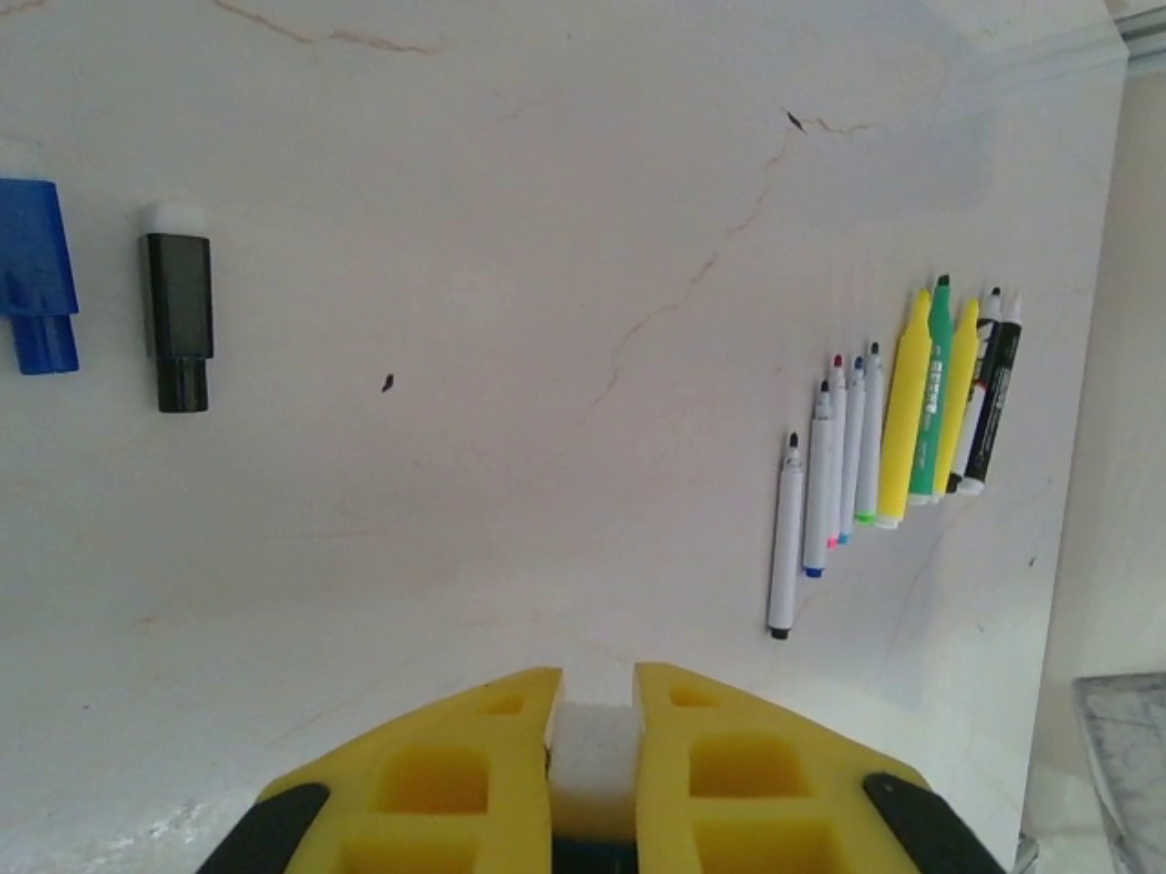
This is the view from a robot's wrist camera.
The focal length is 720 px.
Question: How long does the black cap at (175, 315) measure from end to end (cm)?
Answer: 3.5 cm

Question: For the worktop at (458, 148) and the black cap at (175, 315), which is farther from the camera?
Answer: the worktop

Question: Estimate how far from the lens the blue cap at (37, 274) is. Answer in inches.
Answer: 4.8 in

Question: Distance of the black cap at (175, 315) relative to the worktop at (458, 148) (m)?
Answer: 0.086 m

